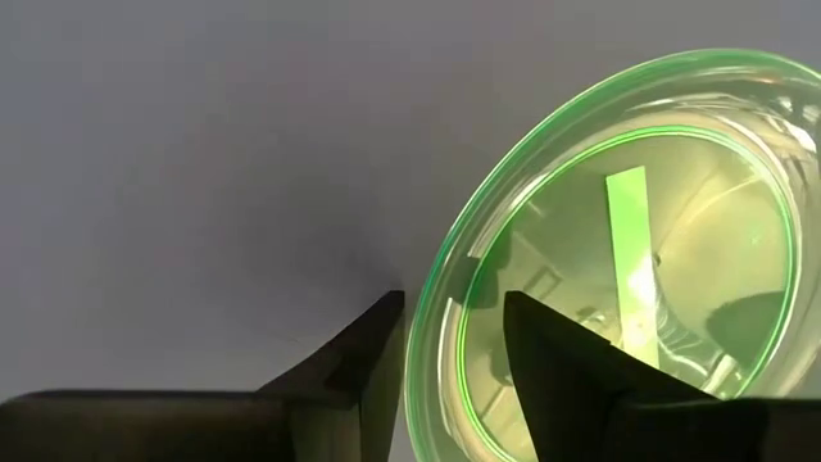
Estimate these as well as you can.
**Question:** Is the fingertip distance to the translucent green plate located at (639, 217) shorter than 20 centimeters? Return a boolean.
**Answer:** true

